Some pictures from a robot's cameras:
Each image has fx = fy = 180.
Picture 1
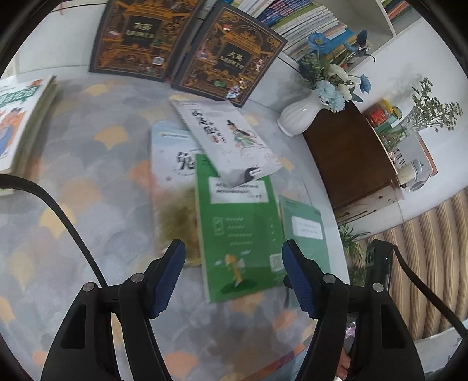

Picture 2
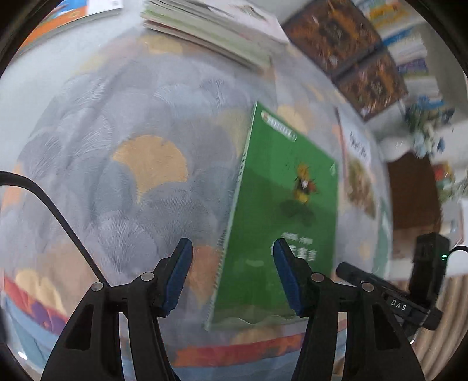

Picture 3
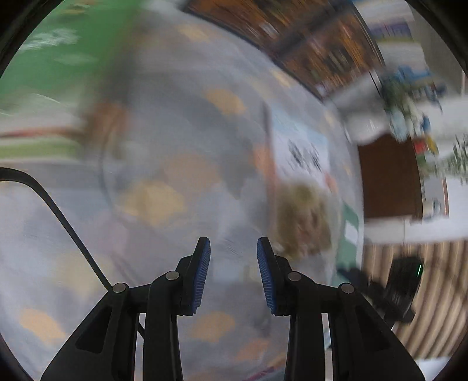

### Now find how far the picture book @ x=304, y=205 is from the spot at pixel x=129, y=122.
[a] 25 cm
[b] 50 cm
a

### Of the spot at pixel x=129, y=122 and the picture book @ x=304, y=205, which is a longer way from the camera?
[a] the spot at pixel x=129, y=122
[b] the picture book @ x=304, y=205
b

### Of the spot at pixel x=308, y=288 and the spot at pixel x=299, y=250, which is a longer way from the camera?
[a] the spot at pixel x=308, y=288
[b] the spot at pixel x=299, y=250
b

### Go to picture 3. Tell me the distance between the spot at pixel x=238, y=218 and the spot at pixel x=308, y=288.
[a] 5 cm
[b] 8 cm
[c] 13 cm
c

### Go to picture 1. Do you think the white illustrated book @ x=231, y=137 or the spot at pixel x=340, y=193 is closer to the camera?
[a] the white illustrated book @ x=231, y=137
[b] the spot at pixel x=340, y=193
a

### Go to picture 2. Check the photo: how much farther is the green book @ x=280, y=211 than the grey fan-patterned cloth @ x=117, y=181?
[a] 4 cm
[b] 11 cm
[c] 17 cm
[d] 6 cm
d

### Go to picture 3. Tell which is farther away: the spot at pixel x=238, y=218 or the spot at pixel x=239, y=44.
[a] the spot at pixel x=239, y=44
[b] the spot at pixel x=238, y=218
a

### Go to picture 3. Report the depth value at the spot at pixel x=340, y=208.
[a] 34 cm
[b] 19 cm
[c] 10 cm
a

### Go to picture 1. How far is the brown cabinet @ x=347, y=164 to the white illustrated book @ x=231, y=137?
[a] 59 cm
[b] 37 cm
b

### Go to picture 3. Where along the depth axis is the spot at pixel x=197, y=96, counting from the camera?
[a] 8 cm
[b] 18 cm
b

